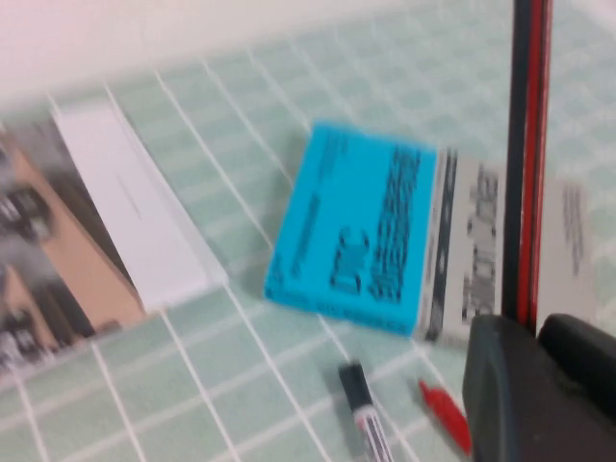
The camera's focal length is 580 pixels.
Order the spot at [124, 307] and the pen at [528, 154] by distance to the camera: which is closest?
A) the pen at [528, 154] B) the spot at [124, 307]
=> A
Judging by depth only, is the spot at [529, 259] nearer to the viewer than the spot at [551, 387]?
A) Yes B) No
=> B
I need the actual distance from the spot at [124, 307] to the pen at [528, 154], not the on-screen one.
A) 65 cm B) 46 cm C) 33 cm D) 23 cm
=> C
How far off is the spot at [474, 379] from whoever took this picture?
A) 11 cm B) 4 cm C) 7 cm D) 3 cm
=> A
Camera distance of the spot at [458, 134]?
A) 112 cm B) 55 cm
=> B
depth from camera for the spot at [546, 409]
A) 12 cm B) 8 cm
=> B
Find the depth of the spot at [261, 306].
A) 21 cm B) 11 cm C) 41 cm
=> C
